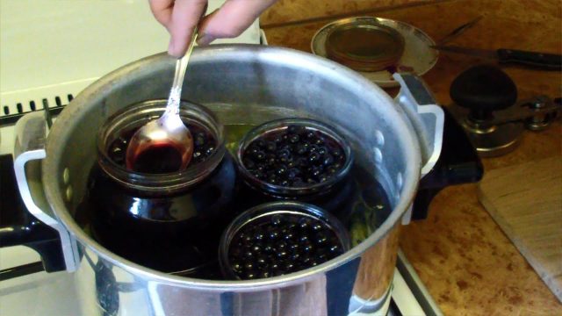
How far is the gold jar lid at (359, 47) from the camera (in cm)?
72.0
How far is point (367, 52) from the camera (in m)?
0.740
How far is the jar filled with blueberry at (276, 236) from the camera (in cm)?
44.2
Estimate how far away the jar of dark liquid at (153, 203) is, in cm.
45.0
